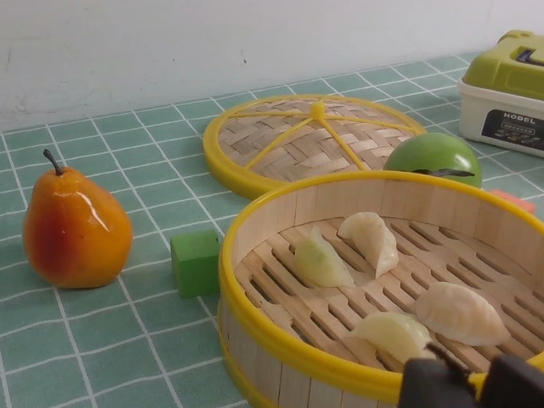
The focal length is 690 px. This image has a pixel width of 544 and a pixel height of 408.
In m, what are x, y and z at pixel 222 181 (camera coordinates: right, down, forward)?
(-0.045, -0.021, 0.634)

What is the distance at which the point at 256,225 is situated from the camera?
490 mm

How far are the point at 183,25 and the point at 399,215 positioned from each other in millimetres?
364

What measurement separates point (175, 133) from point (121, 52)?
0.108 m

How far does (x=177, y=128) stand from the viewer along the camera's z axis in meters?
0.744

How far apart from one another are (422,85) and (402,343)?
51.5 cm

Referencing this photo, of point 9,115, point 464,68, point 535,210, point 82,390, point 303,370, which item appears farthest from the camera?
point 464,68

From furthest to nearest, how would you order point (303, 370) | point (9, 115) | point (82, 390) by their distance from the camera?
1. point (9, 115)
2. point (82, 390)
3. point (303, 370)

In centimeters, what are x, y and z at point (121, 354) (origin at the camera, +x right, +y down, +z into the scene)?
(-9.8, 9.8, 43.8)

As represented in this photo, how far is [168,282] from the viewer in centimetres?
50.7

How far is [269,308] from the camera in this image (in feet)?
1.448

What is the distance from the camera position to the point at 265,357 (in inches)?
14.92

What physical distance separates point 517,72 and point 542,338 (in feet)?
1.047

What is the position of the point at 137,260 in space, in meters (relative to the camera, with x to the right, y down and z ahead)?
(-0.104, 0.044, 0.529)

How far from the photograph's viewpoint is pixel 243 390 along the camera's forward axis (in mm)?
410

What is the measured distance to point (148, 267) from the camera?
52.1 centimetres

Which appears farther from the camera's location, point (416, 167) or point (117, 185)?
point (117, 185)

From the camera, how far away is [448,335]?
42.6 centimetres

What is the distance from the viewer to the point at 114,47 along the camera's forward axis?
0.737m

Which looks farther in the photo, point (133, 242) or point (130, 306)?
point (133, 242)

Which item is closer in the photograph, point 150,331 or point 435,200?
point 150,331

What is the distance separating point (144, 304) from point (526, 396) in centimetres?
40.2

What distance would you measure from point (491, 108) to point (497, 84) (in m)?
0.024
